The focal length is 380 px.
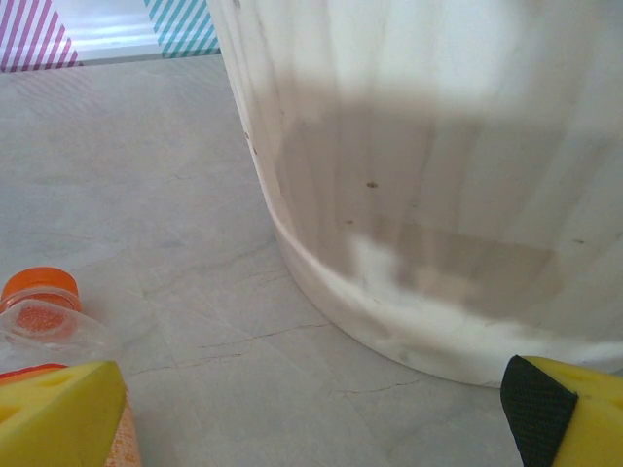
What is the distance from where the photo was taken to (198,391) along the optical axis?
16.5 centimetres

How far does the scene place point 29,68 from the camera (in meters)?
0.411

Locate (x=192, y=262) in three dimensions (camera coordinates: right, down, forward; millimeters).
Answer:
(-63, 15, 211)

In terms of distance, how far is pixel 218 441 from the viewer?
0.152 metres

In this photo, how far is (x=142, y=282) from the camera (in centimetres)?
20.4

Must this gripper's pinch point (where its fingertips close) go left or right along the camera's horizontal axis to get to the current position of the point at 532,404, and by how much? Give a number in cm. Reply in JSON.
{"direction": "right", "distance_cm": 4.7}

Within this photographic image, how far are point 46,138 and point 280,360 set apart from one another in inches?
10.72

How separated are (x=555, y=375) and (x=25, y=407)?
0.102 metres

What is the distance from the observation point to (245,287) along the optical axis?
0.652 feet

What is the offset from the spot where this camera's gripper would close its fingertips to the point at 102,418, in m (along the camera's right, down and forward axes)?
(-0.047, 0.006, -0.009)

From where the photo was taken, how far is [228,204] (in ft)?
0.788

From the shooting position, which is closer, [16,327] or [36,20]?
[16,327]

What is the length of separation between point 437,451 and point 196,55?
0.419 m

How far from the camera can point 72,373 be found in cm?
8.1

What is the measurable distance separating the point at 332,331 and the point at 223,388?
0.180ft

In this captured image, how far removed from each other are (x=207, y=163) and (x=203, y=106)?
8.0 cm

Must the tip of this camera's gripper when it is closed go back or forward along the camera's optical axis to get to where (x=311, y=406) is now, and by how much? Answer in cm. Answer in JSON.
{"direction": "forward", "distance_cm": 6.5}

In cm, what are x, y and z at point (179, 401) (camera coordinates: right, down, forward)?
(-5.4, 7.1, 16.3)

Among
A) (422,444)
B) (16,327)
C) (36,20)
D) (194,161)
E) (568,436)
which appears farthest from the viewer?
(36,20)

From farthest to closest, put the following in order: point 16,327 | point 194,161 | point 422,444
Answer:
point 194,161
point 16,327
point 422,444

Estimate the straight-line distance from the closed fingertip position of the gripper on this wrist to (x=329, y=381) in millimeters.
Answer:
78

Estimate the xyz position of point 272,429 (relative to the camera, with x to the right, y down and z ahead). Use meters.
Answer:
(-0.014, 0.078, 0.153)

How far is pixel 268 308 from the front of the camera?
190 millimetres

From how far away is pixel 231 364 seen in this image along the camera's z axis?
0.564 feet

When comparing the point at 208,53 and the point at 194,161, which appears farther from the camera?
the point at 208,53

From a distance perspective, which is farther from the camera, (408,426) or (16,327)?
(16,327)
